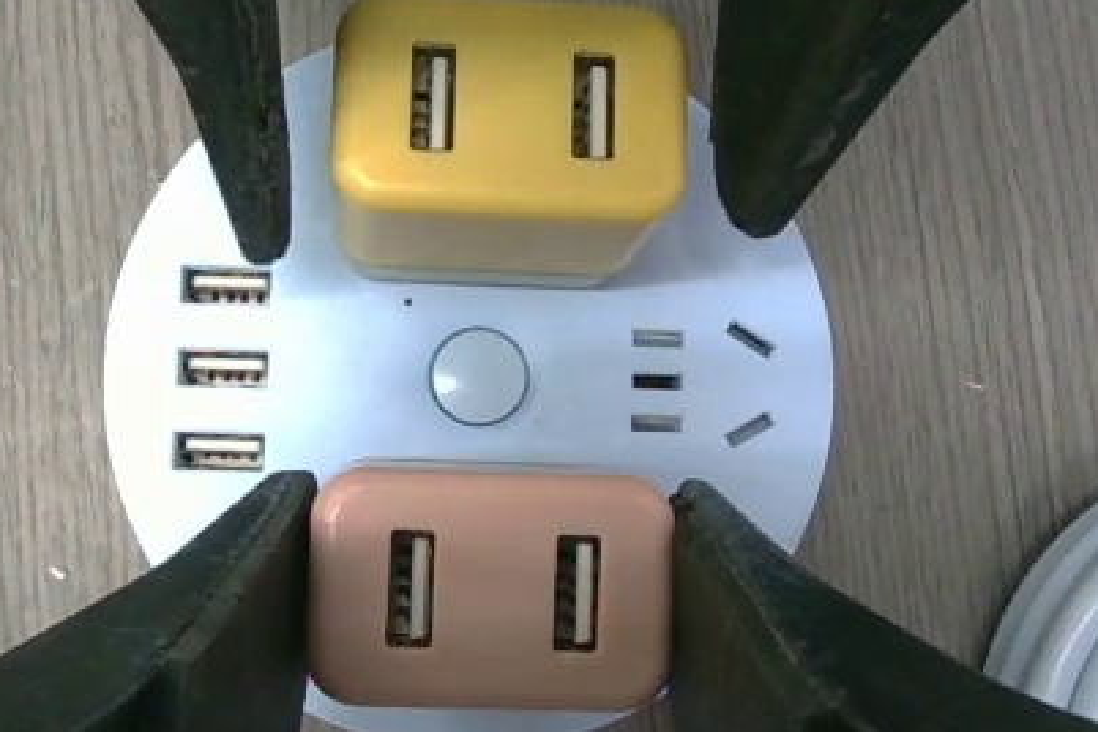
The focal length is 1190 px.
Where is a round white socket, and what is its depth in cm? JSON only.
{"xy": [662, 383], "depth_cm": 17.7}
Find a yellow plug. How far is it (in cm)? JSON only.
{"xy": [509, 99], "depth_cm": 13.2}
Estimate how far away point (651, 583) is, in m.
0.13
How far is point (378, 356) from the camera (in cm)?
17.2
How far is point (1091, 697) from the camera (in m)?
0.18
